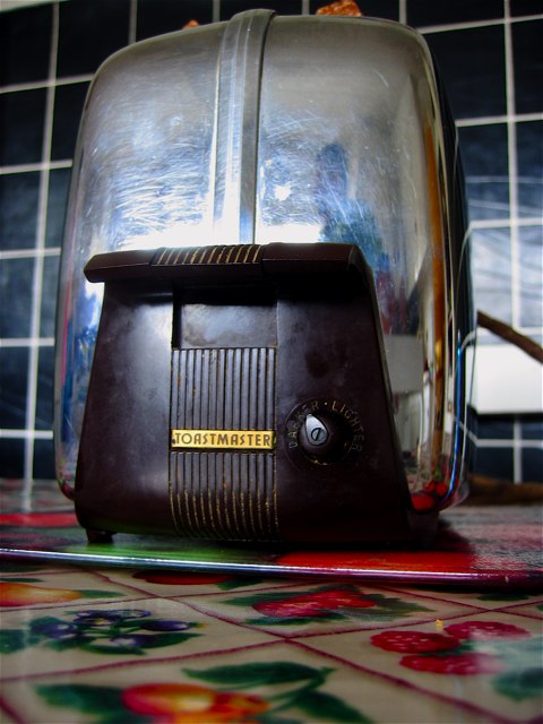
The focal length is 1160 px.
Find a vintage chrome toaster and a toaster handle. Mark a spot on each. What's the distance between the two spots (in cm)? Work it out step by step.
Vintage chrome toaster: at (264, 286), depth ~ 42.3 cm
Toaster handle: at (232, 264), depth ~ 40.7 cm
Offset across the image ~ 1.3 cm
Depth offset = 42.3 - 40.7 = 1.6 cm
Distance = sqrt(offset across the image**2 + depth offset**2) = sqrt(1.3**2 + 1.6**2) = 2.1 cm
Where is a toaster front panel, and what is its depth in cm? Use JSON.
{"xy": [224, 442], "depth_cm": 41.7}
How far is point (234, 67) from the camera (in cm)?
45.0
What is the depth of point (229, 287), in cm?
42.7
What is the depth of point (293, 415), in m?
0.416
